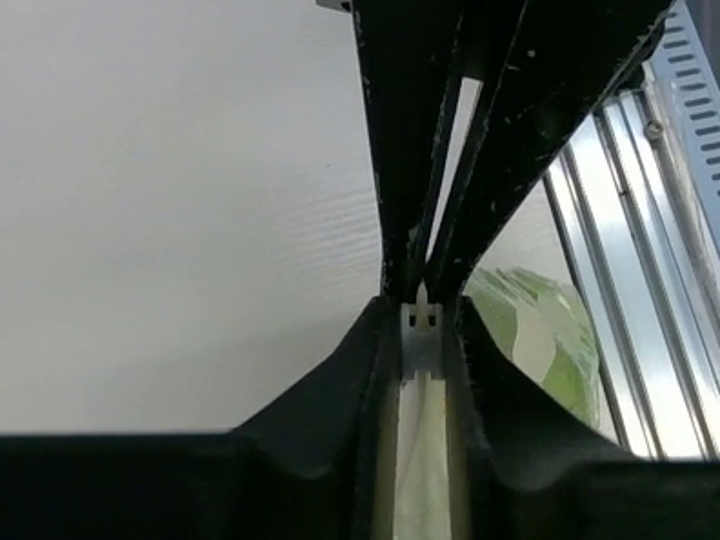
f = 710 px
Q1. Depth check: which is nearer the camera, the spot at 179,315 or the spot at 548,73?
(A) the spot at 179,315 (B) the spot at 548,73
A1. (B) the spot at 548,73

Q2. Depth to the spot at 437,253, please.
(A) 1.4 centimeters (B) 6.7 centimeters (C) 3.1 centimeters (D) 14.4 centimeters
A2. (D) 14.4 centimeters

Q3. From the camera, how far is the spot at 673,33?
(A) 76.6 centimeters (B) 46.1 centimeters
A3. (B) 46.1 centimeters

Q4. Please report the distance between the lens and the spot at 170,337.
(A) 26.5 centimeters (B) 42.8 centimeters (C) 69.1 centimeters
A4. (B) 42.8 centimeters

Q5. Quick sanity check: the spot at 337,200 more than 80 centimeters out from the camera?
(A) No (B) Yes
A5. (A) No

